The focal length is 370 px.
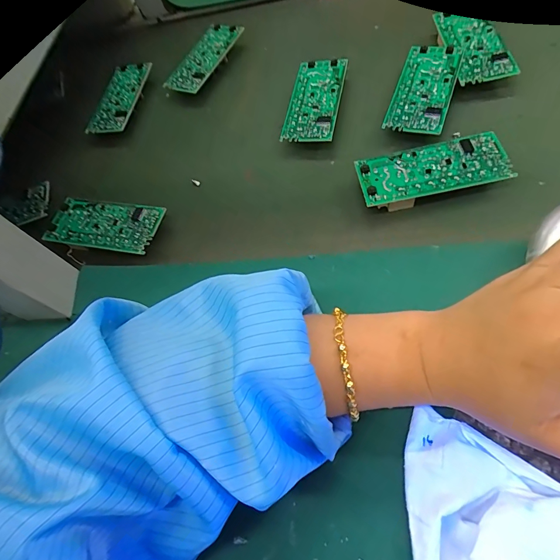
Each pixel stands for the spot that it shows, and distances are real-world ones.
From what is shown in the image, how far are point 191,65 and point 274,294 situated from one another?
34.6 centimetres

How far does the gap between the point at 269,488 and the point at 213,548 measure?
0.081m

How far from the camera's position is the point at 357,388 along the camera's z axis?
0.187 meters

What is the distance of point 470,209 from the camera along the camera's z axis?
284 millimetres

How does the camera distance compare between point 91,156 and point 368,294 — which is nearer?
point 368,294

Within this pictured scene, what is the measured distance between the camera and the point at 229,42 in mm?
418

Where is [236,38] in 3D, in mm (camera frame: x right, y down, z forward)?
(-50, -277, 421)

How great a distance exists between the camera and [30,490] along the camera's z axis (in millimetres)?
164

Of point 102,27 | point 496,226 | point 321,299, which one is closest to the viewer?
point 321,299

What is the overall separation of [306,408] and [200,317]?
8.1 centimetres

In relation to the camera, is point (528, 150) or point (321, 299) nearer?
point (321, 299)

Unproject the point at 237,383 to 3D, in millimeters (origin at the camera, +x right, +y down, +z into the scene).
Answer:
(-19, 47, 164)

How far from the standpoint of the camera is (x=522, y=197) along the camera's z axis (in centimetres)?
27.7

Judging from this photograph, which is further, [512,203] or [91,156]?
[91,156]

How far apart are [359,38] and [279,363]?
1.295 feet

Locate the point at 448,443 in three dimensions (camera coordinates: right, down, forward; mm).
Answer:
(91, 88, 198)

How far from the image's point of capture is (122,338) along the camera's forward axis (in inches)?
8.44

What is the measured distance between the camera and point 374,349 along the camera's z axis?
19.1 cm

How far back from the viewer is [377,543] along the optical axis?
19.2 cm

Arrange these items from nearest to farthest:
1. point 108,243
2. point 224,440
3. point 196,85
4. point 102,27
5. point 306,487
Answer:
point 224,440 → point 306,487 → point 108,243 → point 196,85 → point 102,27

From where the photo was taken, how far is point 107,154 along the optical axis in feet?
1.370

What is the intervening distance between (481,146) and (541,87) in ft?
0.342

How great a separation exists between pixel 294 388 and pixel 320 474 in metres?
0.078
